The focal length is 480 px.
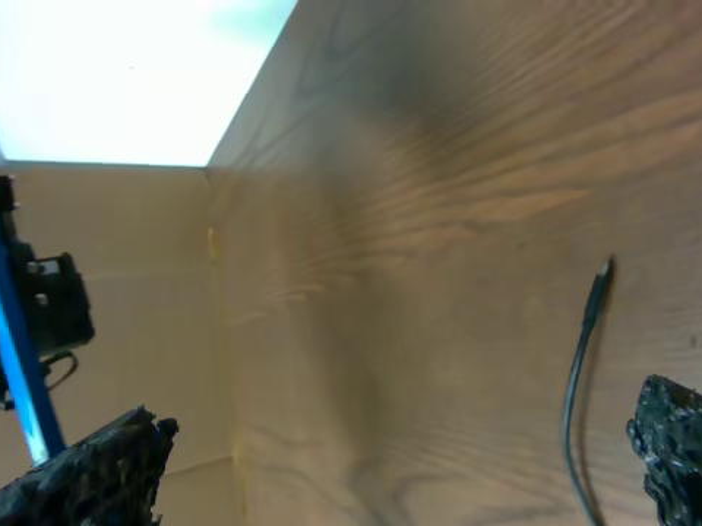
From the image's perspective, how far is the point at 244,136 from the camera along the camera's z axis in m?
0.788

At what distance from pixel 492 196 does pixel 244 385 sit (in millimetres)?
670

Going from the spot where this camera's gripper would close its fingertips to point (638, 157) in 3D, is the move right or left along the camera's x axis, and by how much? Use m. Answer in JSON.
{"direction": "right", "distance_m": 0.141}

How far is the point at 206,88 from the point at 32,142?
350mm

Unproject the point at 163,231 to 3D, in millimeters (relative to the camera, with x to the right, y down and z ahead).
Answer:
(-384, -65, 996)

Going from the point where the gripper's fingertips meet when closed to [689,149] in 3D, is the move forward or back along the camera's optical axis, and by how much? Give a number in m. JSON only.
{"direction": "forward", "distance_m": 0.116}

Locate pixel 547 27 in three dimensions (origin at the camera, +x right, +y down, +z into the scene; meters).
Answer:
(0.118, -0.141, 0.274)

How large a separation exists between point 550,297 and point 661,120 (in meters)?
0.114

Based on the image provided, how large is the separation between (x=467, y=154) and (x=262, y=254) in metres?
0.467

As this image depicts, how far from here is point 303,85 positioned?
58.2 centimetres

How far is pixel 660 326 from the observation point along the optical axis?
0.227 meters

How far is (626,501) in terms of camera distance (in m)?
0.248

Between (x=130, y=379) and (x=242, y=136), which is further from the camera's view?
(x=130, y=379)

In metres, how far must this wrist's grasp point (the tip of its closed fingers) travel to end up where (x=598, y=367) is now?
0.212

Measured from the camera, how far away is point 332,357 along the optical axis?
550 mm

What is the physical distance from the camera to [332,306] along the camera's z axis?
543 mm

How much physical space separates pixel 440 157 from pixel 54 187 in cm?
85.0

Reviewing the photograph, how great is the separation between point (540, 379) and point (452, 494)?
146mm

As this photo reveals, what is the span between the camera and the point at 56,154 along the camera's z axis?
0.902 metres

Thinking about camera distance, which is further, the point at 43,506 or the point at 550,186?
the point at 550,186

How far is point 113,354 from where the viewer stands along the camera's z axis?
2.984ft

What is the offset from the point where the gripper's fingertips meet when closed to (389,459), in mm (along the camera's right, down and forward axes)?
(33, 156, 363)

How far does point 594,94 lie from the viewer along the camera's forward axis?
251 millimetres

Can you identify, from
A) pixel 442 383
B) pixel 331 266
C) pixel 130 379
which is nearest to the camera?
pixel 442 383

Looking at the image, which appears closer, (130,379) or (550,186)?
(550,186)

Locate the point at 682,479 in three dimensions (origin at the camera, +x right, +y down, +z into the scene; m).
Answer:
(0.058, 0.038, 0.079)

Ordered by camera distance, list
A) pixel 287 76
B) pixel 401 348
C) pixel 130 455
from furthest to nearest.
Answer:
pixel 287 76 → pixel 401 348 → pixel 130 455
